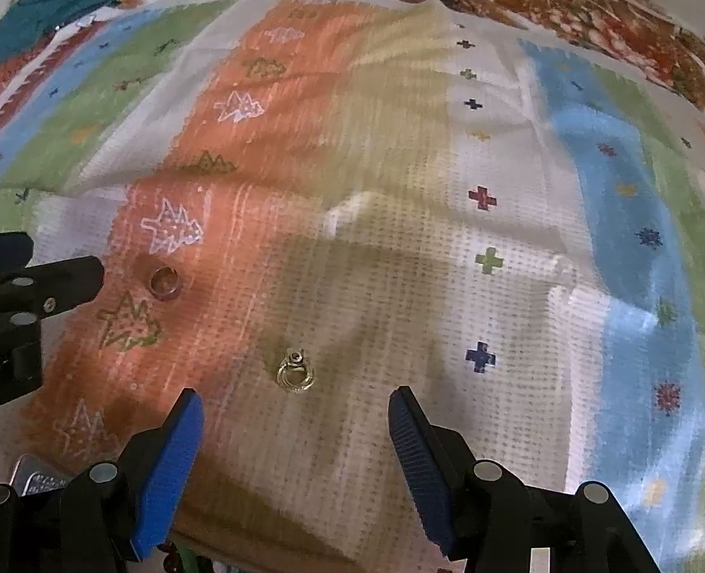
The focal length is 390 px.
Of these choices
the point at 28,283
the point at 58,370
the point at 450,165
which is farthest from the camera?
the point at 450,165

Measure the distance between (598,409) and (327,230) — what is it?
18.7 cm

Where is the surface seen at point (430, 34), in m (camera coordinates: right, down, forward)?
(0.094, -0.274, 0.353)

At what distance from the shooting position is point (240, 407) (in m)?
0.175

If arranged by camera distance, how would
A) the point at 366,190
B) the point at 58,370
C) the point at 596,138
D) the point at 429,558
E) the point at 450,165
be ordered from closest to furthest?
the point at 429,558, the point at 58,370, the point at 366,190, the point at 450,165, the point at 596,138

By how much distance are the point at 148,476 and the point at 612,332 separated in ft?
0.784

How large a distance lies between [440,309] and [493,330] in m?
0.031

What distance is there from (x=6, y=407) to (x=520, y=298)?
298mm

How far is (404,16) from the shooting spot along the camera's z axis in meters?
0.381

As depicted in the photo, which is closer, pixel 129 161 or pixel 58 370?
pixel 58 370

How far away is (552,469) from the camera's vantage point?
0.518 feet

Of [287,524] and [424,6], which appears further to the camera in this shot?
[424,6]

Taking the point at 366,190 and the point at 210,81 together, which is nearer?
the point at 366,190

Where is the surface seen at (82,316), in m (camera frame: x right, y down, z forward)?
(-0.155, 0.016, 0.184)

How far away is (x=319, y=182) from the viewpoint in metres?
0.237

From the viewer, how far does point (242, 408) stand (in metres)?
0.175

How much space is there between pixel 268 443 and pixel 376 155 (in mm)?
194

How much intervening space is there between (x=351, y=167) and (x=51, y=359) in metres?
0.221

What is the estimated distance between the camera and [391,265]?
0.701 feet

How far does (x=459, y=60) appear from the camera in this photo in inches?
13.07

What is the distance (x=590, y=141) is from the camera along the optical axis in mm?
292

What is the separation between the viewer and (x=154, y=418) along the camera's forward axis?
0.167m

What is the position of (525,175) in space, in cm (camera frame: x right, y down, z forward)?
(12.7, -8.0, 25.4)
